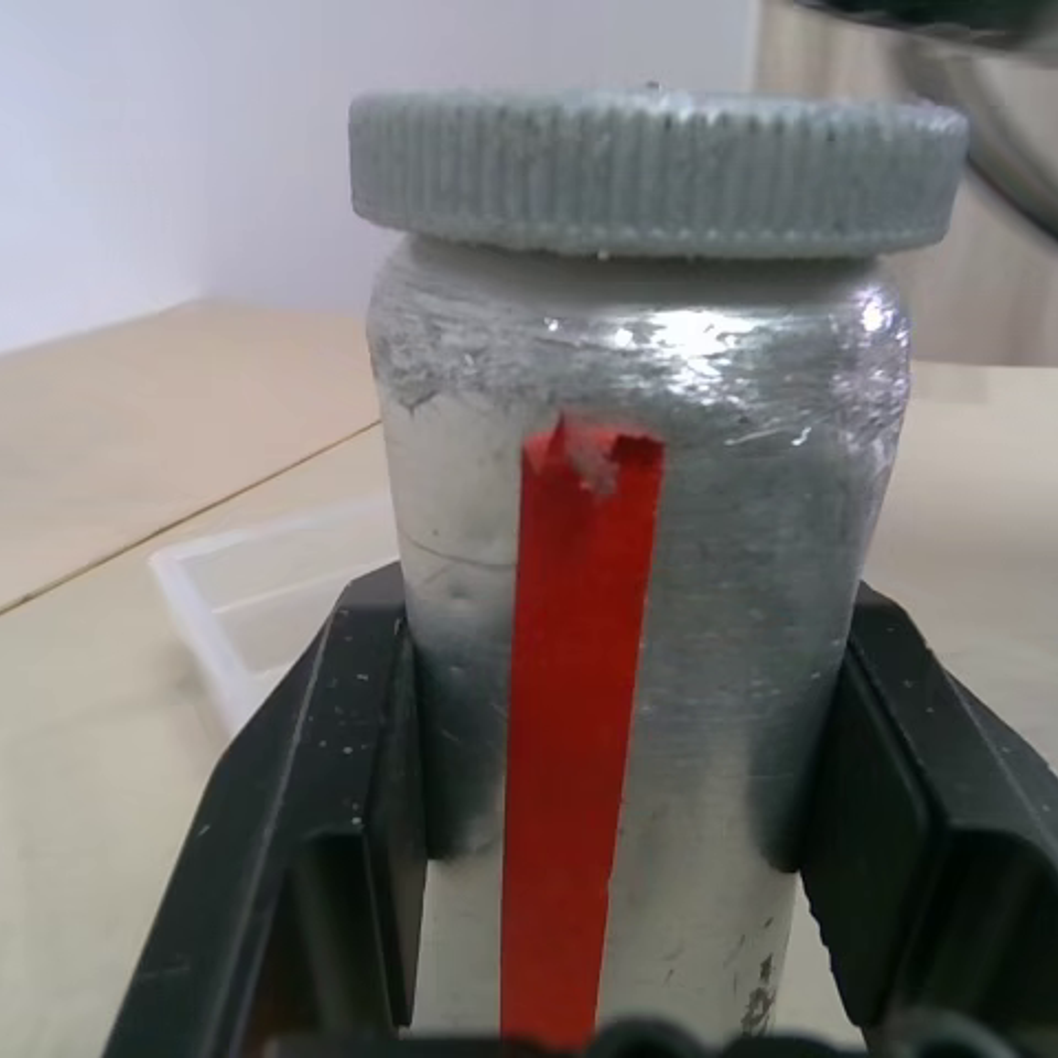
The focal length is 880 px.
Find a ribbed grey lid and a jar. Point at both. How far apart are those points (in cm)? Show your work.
Ribbed grey lid: at (655, 166), depth ≈ 5.4 cm
Jar: at (585, 662), depth ≈ 6.1 cm
Difference across the image ≈ 3.2 cm
Depth difference = 6.1 − 5.4 = 0.7 cm
Total distance = √(difference across the image² + depth difference²) = √(3.2² + 0.7²) = 3.3 cm
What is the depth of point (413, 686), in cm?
7.5
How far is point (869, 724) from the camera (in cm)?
6.8
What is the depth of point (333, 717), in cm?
6.6
